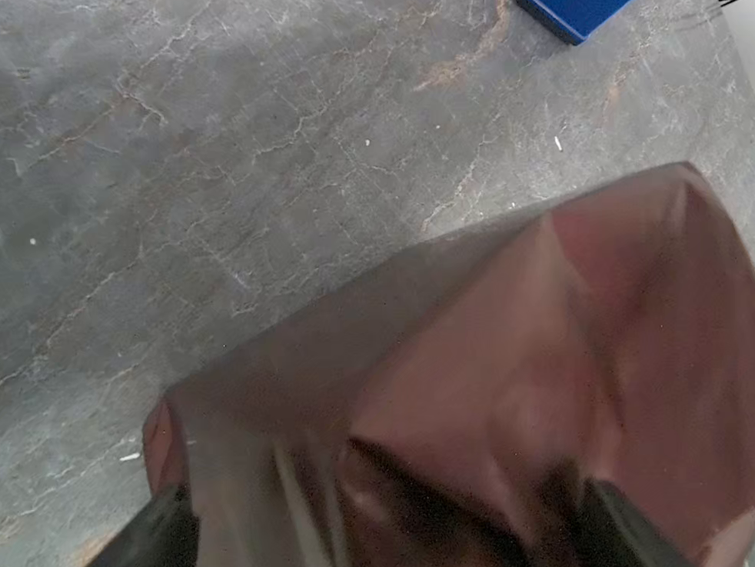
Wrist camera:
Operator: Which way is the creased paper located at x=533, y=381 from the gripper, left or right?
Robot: right
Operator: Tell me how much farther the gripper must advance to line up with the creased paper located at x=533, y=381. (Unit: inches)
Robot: 0.4
